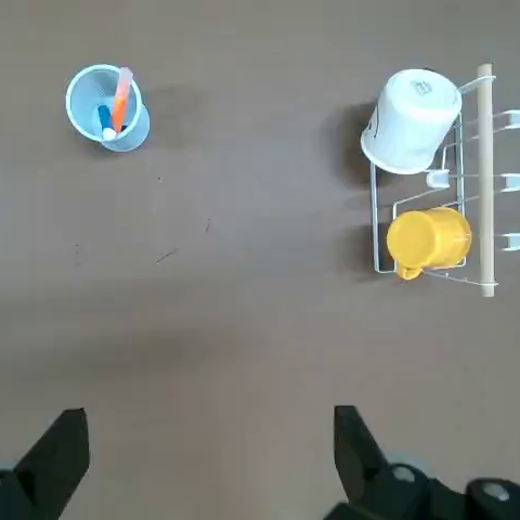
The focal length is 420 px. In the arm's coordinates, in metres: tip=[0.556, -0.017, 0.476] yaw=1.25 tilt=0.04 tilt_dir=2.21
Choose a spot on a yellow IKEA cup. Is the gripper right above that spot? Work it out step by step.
Yellow IKEA cup: at (425, 238)
Going straight down, the gripper lands at: (225, 272)
Error right in the image ≈ 0.226 m
Error up in the image ≈ 0.053 m
Image right, in the arm's axes = (cos(yaw), sin(yaw)) = (cos(1.25), sin(1.25)) = (0.315, 0.949)
Image up, in the arm's axes = (-sin(yaw), cos(yaw)) = (-0.949, 0.315)
Move = error right * image right + error up * image up = 0.226 * (0.315, 0.949) + 0.053 * (-0.949, 0.315) = (0.021, 0.231) m
Goal = tip + move = (0.556, -0.017) + (0.021, 0.231) = (0.577, 0.214) m
Distance to move = sqrt(0.021^2 + 0.231^2) = 0.232 m
Lined up (within 0.02 m)? 0.232 >= 0.02, so no
